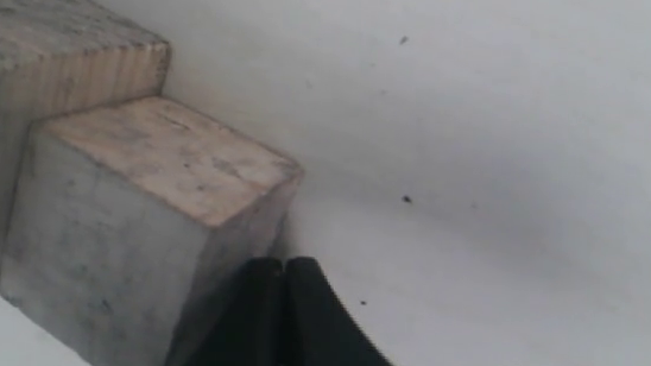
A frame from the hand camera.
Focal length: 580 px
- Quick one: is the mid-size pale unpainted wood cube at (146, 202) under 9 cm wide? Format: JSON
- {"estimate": true}
